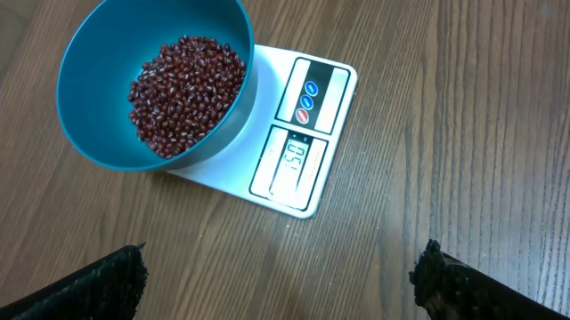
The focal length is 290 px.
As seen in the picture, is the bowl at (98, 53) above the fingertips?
Yes

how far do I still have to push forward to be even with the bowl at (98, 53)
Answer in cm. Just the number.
20.2

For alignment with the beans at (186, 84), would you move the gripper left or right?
left

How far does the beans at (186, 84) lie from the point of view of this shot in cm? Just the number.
25.5

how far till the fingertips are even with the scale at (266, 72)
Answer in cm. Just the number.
22.4

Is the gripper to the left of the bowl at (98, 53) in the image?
No

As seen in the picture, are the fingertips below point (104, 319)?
No

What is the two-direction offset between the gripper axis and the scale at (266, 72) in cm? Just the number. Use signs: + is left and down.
(1.9, -2.5)

